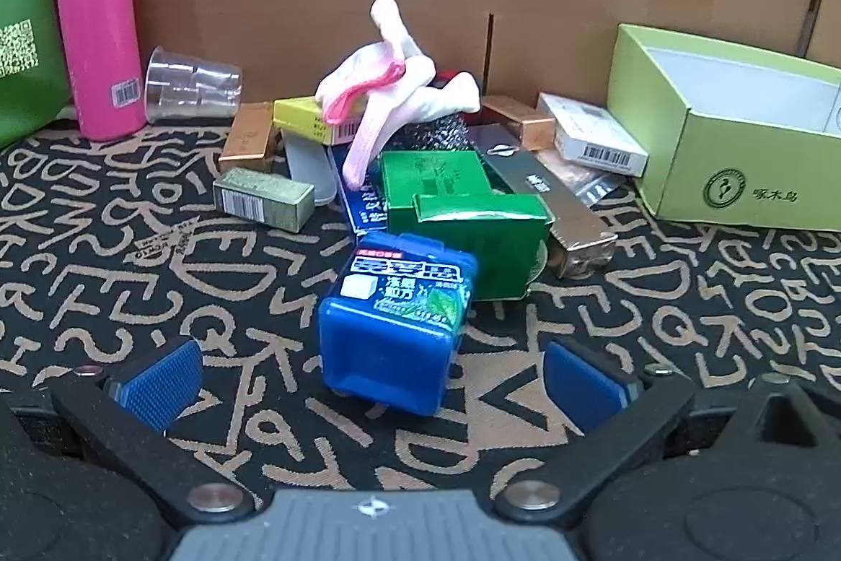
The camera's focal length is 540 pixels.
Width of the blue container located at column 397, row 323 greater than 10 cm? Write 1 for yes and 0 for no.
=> 0
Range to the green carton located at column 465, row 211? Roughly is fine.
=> From where the picture was taken, the green carton located at column 465, row 211 is about 25 cm away.
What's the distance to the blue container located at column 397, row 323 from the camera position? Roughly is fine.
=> Measured from the camera, the blue container located at column 397, row 323 is 20 cm away.
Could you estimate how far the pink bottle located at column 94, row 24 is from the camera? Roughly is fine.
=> Relative to the camera, the pink bottle located at column 94, row 24 sits at a depth of 37 cm.
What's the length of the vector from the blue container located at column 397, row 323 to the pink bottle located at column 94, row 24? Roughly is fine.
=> The actual distance between the blue container located at column 397, row 323 and the pink bottle located at column 94, row 24 is close to 34 cm.
